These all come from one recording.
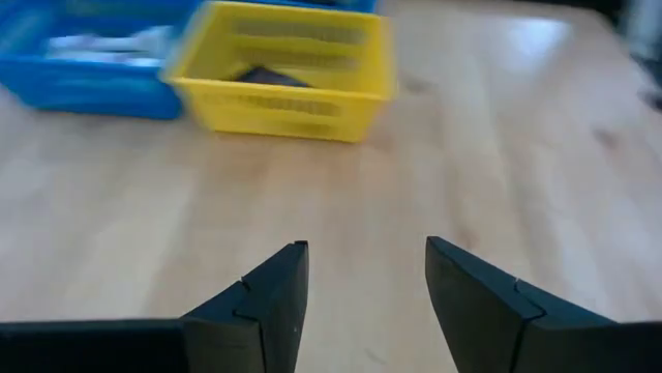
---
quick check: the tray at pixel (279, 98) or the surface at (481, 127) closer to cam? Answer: the tray at pixel (279, 98)
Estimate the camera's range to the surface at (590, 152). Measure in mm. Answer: around 284 millimetres
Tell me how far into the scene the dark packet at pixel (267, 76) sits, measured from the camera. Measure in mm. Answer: around 305 millimetres
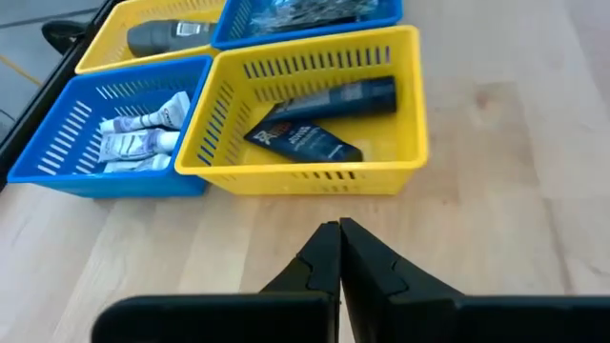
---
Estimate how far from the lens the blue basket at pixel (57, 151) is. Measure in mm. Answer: around 262 millimetres
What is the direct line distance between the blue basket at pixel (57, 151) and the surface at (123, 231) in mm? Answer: around 90 millimetres
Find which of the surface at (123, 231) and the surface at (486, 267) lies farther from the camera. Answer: the surface at (123, 231)
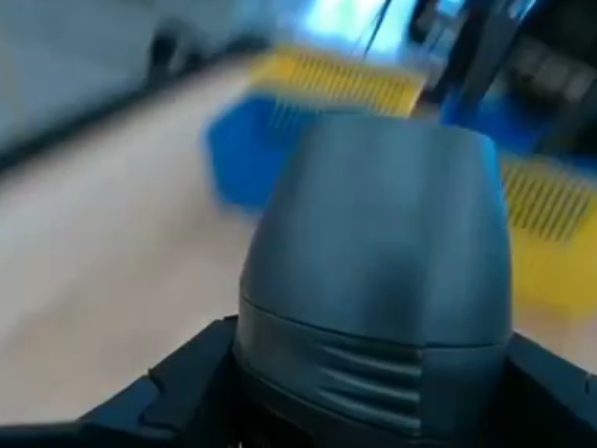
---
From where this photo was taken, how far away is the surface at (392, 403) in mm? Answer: around 71 millimetres
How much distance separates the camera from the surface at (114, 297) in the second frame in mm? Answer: around 228 millimetres
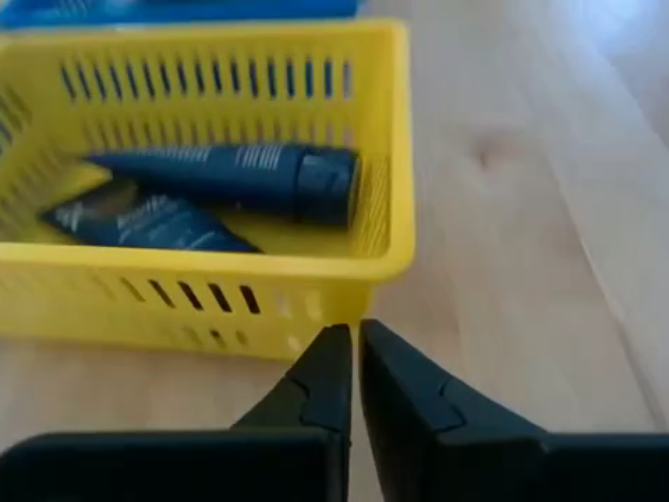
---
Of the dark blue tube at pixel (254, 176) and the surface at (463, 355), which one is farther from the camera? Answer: the dark blue tube at pixel (254, 176)
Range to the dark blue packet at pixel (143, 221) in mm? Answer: around 152 millimetres
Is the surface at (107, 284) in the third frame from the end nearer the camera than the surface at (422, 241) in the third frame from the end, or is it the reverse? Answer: the surface at (422, 241) in the third frame from the end
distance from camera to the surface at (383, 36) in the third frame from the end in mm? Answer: around 210 millimetres
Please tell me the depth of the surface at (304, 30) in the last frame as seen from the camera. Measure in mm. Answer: around 156 millimetres
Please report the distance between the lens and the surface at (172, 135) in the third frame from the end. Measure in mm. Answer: around 261 millimetres
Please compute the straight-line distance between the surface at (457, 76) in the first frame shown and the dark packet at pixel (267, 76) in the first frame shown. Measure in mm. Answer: around 189 millimetres
